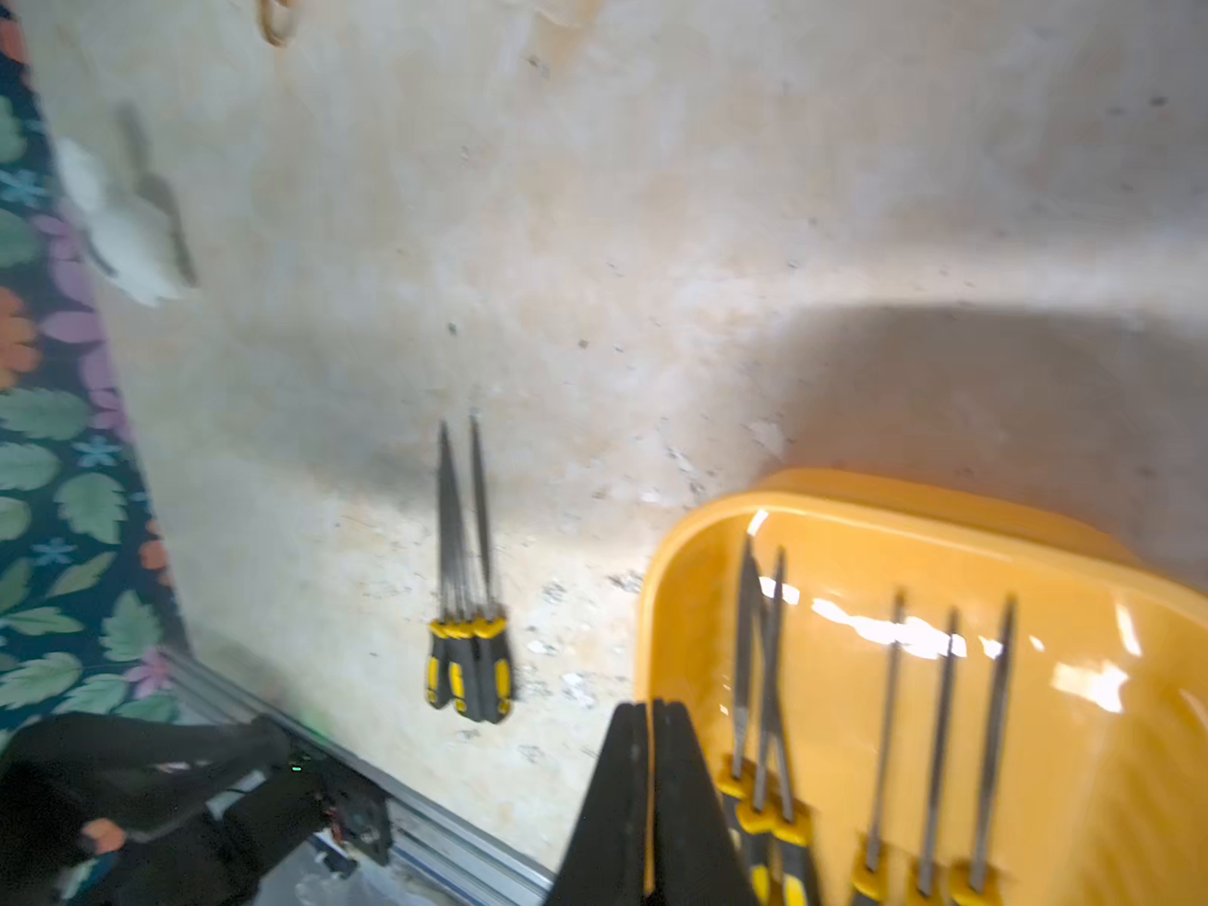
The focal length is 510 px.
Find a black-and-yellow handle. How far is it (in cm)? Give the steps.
Position in the image: (489, 630)
Edges: (489, 621), (500, 721)
Size in the image = sqrt((500 - 489)^2 + (721 - 621)^2) = 101 px
Actual size ≈ 6.0 cm
Distance = focal length * actual size / size in the image = 510 * 6.0 / 101 = 30.3 cm
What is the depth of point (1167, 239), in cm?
14.2
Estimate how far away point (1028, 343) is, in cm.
16.1
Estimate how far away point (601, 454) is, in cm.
24.9
